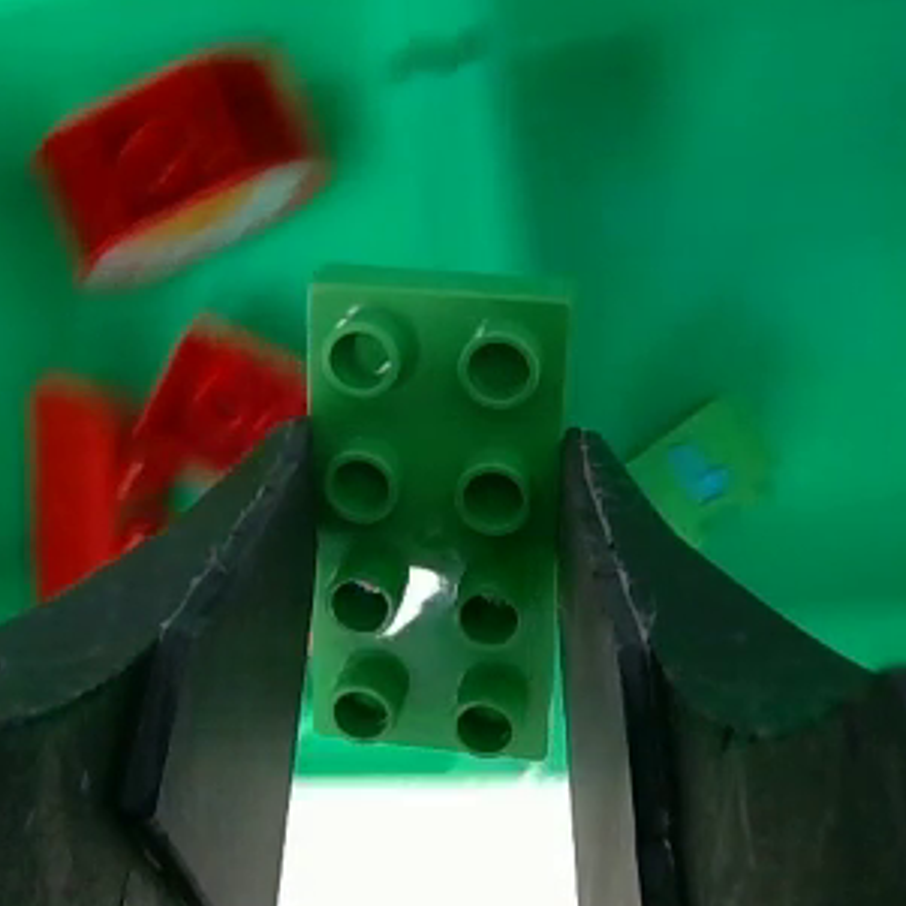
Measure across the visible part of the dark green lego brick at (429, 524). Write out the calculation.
Real span ≈ 5.6 cm
Edges: (421, 744), (440, 274)
Apparent span = √((440 - 421)² + (744 - 274)²) = 470 px
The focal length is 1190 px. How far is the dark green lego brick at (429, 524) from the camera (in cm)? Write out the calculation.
Depth = focal length · real span / apparent span = 1190 · 5.6 / 470 = 14.2 cm
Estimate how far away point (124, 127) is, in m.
0.264
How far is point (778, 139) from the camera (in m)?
0.285
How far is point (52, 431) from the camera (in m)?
0.270
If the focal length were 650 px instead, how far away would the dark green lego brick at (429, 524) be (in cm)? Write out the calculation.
Depth = focal length · real span / apparent span = 650 · 5.6 / 470 = 7.7 cm
